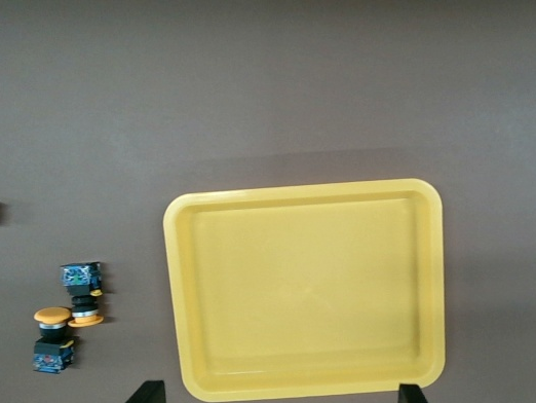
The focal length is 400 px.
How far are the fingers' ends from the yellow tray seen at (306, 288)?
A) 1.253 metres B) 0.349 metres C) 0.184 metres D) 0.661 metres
B)
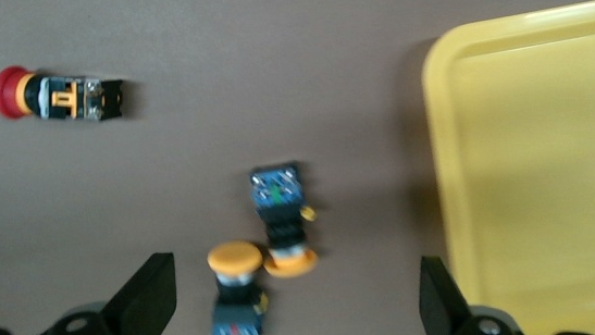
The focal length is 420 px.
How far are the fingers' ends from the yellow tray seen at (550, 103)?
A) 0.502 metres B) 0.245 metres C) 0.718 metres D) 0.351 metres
B)
